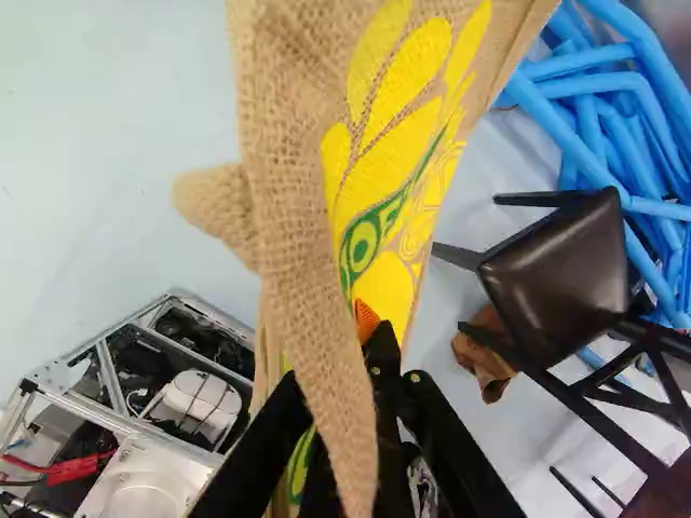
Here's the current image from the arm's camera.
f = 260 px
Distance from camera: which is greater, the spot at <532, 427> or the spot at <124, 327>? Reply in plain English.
The more distant is the spot at <532, 427>.
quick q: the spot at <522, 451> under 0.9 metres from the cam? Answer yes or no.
no
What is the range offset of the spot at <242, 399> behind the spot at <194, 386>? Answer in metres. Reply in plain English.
Depth difference is 0.120 metres.
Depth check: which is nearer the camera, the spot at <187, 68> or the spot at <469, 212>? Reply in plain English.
That's the spot at <187, 68>.
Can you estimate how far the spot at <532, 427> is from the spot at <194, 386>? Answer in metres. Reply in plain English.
It's about 1.655 metres.
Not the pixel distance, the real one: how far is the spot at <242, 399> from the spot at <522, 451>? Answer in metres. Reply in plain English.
About 1.556 metres.
